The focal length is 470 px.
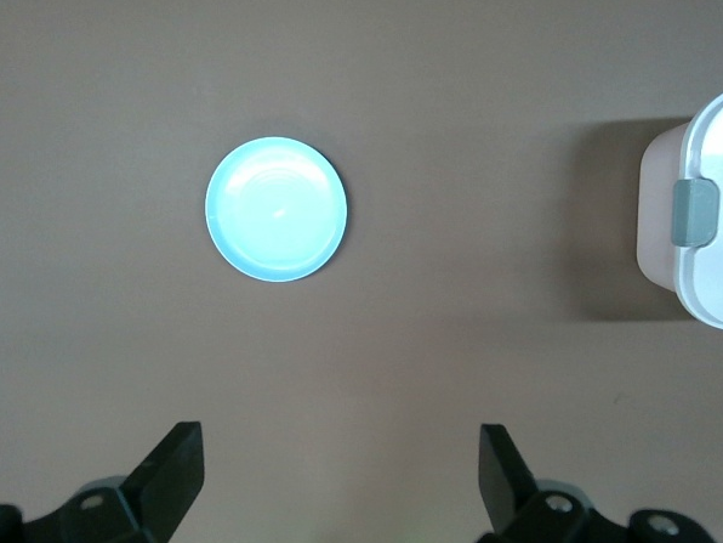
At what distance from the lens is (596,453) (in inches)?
25.39

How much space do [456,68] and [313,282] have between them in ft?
1.082

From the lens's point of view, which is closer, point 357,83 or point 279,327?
point 357,83

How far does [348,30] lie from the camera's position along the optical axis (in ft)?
1.927

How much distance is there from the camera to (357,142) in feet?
1.993

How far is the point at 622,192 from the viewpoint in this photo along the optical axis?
0.592 metres

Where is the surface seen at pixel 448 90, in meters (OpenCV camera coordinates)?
(0.109, -0.228, 0.589)

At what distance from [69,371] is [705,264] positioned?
31.73 inches

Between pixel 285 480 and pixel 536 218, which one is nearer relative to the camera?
pixel 536 218

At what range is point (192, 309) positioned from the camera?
0.656 m

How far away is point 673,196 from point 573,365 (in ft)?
0.879

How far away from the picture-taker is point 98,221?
2.120 ft

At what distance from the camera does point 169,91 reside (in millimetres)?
614

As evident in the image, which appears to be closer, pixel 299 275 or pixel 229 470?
pixel 299 275

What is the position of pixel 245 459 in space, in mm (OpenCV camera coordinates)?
(-168, 273, 683)

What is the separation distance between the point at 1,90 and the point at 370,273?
54.6 centimetres

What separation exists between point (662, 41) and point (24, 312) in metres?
0.919

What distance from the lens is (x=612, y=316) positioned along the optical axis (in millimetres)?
616

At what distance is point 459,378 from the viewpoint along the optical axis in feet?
2.110

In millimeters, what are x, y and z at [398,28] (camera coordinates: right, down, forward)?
(46, -303, 583)

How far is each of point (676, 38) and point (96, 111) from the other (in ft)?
2.428
